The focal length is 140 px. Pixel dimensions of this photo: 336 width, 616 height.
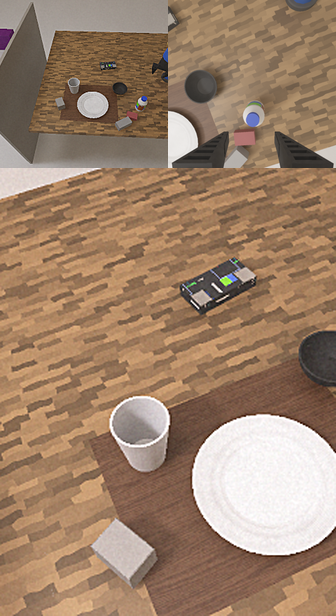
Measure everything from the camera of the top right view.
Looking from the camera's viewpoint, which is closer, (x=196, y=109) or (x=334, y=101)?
(x=334, y=101)

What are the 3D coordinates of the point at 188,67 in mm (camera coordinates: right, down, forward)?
(-195, -51, 422)

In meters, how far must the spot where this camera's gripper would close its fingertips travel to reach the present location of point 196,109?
0.336

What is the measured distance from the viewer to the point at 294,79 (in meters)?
0.398

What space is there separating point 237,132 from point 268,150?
0.107 metres

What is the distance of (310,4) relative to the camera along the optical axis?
0.365 m

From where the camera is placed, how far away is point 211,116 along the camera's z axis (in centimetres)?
42.3

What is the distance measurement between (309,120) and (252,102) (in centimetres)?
17.2

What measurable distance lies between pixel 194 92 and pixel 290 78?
0.937 ft

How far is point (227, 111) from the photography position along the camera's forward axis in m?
0.419

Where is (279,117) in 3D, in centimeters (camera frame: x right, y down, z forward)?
(8.0, 9.7, 40.6)

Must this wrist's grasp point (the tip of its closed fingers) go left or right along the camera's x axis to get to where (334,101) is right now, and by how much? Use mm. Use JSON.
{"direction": "right", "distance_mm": 229}

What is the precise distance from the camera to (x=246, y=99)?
1.351ft

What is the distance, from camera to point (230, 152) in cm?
42.4

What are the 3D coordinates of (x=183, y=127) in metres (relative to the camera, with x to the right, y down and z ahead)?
(-0.213, 0.135, 0.425)

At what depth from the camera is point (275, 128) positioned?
0.409 meters

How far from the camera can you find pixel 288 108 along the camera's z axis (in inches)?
15.87

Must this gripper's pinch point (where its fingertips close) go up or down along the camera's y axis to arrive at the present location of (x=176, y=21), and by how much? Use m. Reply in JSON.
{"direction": "up", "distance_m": 0.235}

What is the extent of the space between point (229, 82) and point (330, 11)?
1.116 feet

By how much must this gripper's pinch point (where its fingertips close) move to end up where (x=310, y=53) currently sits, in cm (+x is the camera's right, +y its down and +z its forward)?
(16.3, -13.9, 25.2)

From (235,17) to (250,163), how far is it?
0.442m

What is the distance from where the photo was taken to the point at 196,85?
41.6 cm

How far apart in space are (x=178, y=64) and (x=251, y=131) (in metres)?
0.301
